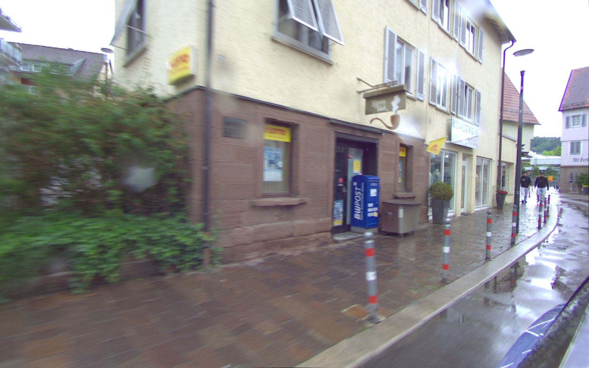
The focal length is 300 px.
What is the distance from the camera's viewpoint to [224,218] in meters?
4.77

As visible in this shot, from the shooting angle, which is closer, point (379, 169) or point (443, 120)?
point (379, 169)

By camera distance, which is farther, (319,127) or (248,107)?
(319,127)

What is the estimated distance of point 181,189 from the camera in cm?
478

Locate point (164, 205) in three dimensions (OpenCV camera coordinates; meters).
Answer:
(-1.89, 0.36, 4.55)

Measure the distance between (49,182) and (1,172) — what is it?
1073 mm

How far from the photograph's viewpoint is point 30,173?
3731mm

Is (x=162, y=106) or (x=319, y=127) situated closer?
(x=162, y=106)

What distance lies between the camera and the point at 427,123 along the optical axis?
9635 millimetres

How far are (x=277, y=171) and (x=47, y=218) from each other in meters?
3.49

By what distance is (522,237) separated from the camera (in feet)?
25.2

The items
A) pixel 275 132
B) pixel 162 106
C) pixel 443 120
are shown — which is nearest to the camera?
pixel 162 106

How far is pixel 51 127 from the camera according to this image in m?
3.53

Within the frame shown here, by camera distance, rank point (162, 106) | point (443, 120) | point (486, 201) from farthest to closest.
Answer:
point (486, 201) > point (443, 120) > point (162, 106)

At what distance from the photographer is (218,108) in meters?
4.63

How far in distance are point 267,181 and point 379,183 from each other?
3120 millimetres

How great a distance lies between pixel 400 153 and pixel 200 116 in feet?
21.3

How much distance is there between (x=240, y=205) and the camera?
16.3 feet

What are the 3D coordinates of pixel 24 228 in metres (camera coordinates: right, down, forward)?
(-2.84, 0.50, 3.25)

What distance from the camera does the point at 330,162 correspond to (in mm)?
6499

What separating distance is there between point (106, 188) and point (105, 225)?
1.85 feet

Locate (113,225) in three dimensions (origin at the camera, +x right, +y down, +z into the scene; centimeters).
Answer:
(-215, 53, 369)

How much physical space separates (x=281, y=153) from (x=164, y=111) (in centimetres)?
232
